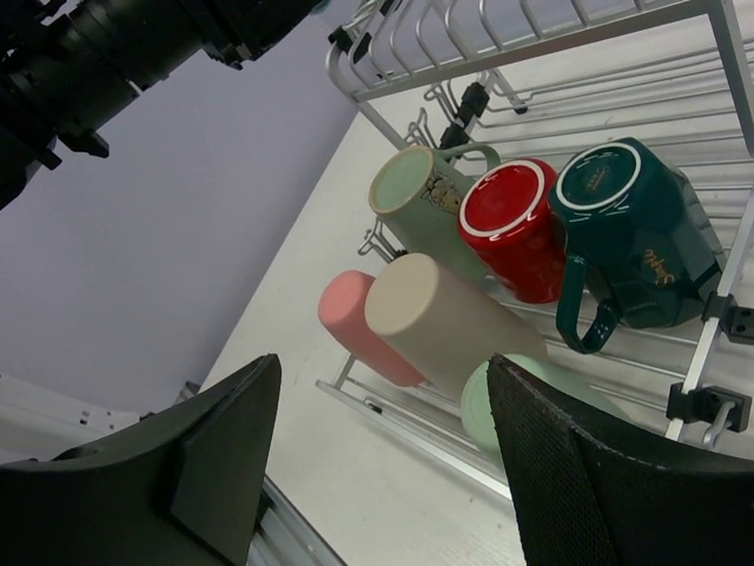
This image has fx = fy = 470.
To push the dark teal cup at (642, 244) away from the gripper, which side of it should your hand go on, right or left, as seen from the camera?
A: right
B: left
-> B
Would a leftward swipe starting at the dark teal cup at (642, 244), as seen by the camera, head toward the mint green cup at (417, 193)?
A: yes
B: no
-> A
To spot the red cup at (503, 217) near the end of an edge-to-edge sweep of the photo, should the sweep begin at the right or left edge?
A: right
B: left
-> B
Taking the top-left corner as the origin, which would have the maximum y pixel coordinate, the pink cup at (344, 297) or the mint green cup at (417, 193)?
A: the pink cup
B: the mint green cup
-> A
If a conveyor moved the red cup at (503, 217) sideways until it reached the gripper, would it carry the red cup at (503, 217) left or right in the camera image?
A: right
B: left
-> B
Sorting items by how far they are from the camera, closest first, does the dark teal cup at (642, 244) come after the pink cup at (344, 297)?
A: no
B: yes
-> A
